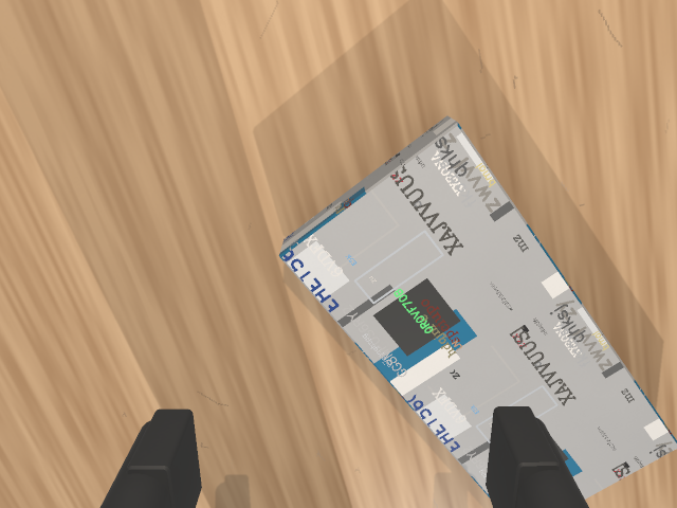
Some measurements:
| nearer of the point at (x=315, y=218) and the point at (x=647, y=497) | the point at (x=315, y=218) |
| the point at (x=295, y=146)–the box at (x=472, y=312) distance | 8.9 centimetres |
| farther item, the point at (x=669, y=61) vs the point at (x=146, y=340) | the point at (x=146, y=340) |
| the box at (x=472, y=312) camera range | 20.4 centimetres |
